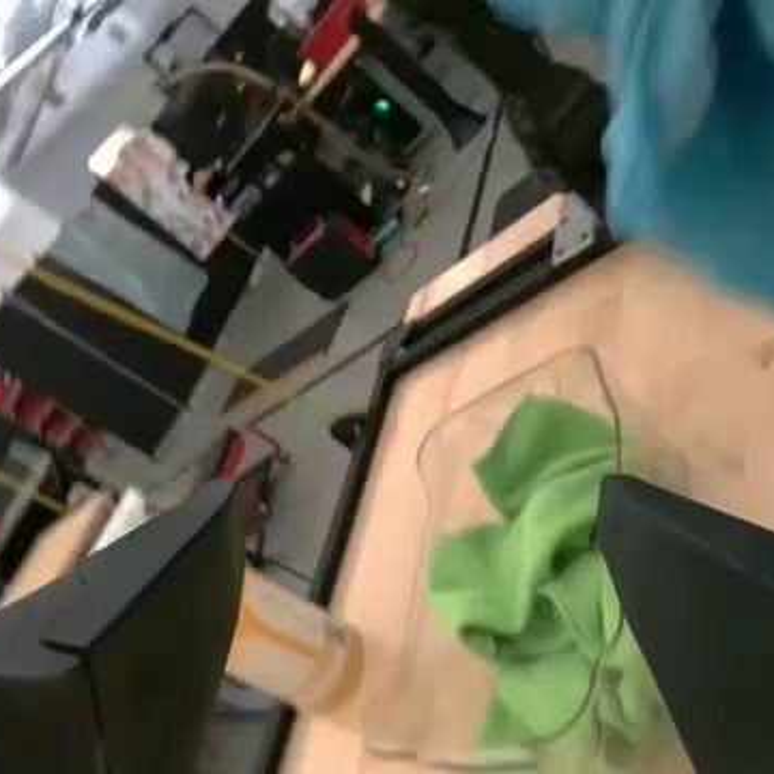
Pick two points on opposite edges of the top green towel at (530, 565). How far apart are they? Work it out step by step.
Physical size: about 20.6 cm
Edges: (506, 422), (559, 733)
Size in pixels = sqrt((559 - 506)^2 + (733 - 422)^2) = 315 px
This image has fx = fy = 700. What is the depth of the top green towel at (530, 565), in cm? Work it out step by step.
Distance = focal length * physical size / size in pixels = 700 * 20.6 / 315 = 45.8 cm
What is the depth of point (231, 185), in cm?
459.1
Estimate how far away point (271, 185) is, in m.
4.53
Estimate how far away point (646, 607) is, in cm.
9.2
